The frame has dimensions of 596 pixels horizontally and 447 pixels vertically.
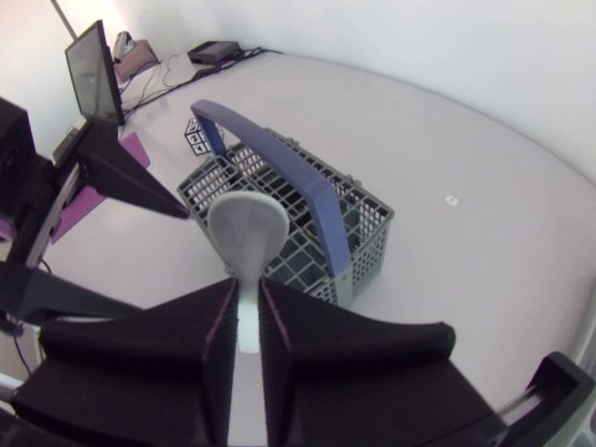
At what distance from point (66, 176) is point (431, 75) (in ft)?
2.211

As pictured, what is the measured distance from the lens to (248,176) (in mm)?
312

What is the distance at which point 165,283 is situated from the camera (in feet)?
1.297

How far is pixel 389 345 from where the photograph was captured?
4.1 centimetres

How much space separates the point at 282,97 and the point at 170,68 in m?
0.781

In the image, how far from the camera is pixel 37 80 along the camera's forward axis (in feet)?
4.513

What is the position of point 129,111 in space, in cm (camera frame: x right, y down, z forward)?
(-61.8, -42.3, 85.9)

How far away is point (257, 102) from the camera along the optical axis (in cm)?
65.2

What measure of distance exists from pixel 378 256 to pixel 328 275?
89mm

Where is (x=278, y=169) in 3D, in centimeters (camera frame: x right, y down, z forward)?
(-1.2, -3.5, 18.0)

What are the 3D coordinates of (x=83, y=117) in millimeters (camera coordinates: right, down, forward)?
(-1060, -536, 1045)

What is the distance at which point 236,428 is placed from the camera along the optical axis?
10.17 inches

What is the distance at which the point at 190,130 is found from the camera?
52.9cm

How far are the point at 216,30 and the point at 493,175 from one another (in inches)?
46.65

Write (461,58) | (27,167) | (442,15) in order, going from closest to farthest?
(27,167)
(442,15)
(461,58)

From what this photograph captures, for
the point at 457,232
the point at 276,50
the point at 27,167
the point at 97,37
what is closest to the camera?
the point at 27,167

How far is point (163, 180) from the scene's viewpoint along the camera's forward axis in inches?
21.56

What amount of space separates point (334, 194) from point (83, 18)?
9.020 feet

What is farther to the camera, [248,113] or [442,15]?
[248,113]

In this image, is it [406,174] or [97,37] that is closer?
[406,174]

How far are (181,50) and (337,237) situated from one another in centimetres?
176.0

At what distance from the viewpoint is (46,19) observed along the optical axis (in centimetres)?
112.6

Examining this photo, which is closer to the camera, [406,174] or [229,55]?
[406,174]
